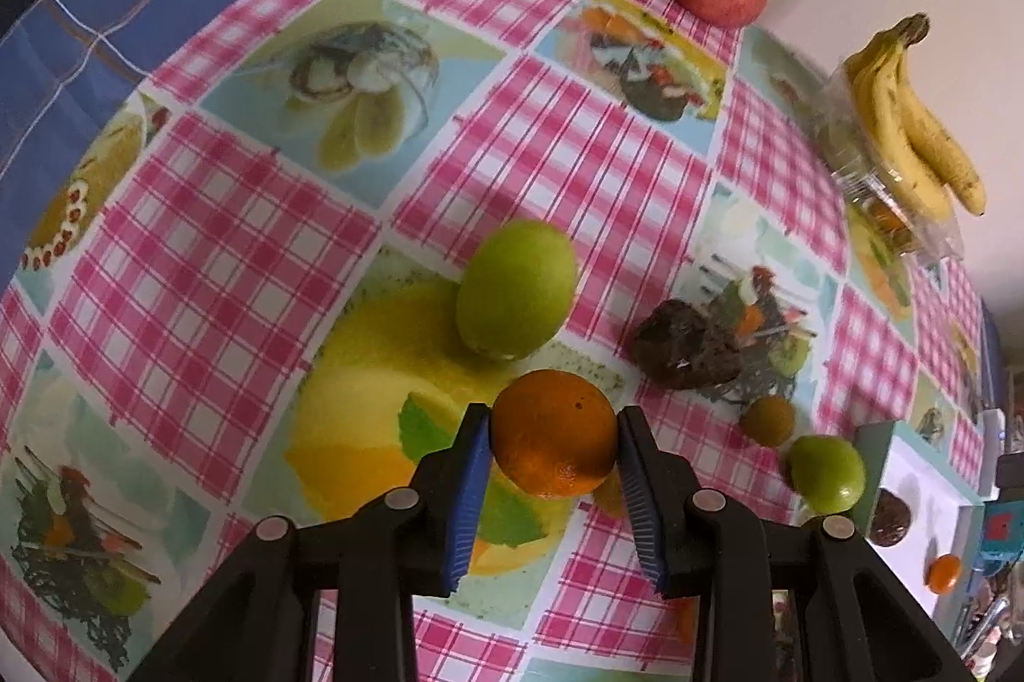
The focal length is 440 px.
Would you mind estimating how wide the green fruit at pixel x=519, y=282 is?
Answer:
3.8 centimeters
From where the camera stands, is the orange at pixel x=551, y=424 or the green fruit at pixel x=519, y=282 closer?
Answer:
The orange
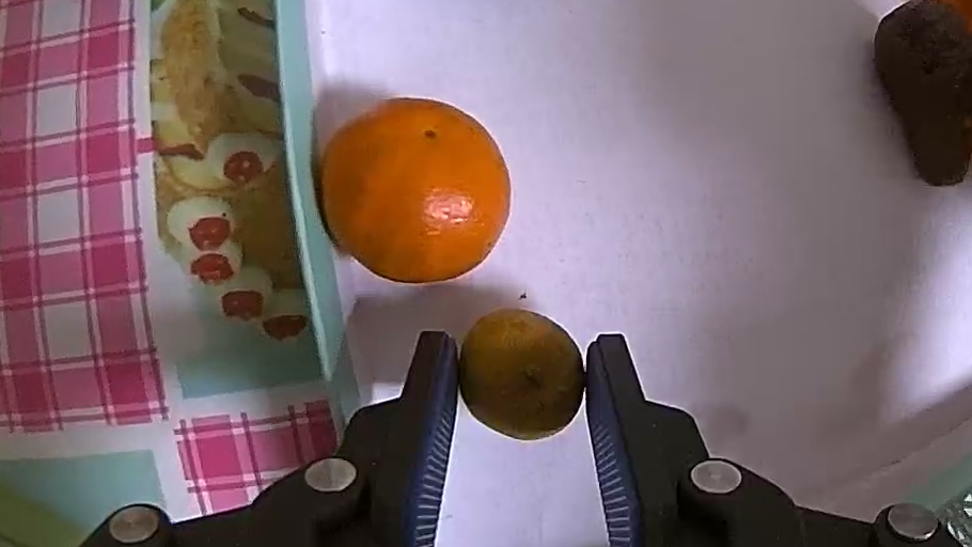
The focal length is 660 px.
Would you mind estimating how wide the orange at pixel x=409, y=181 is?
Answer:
3.5 centimeters
